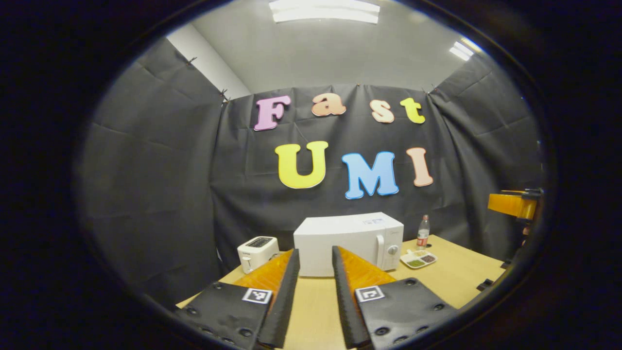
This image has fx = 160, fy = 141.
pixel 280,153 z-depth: 101.0 centimeters
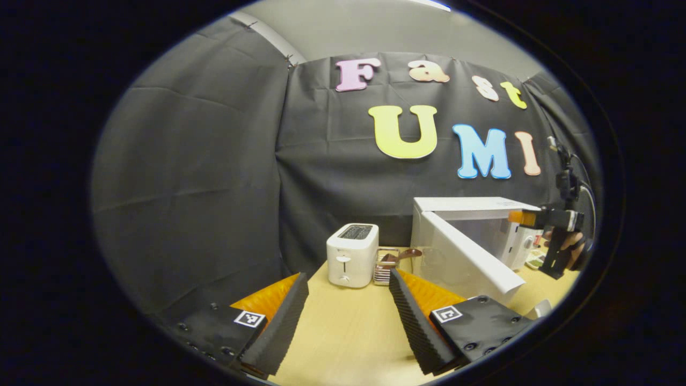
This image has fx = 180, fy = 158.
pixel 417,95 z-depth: 74.4 centimeters
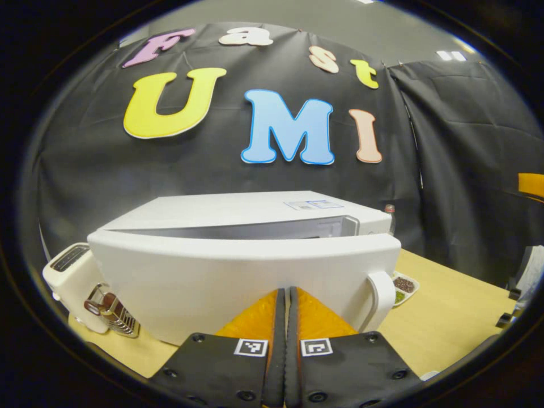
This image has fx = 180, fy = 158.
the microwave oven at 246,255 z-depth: 13.1 centimeters
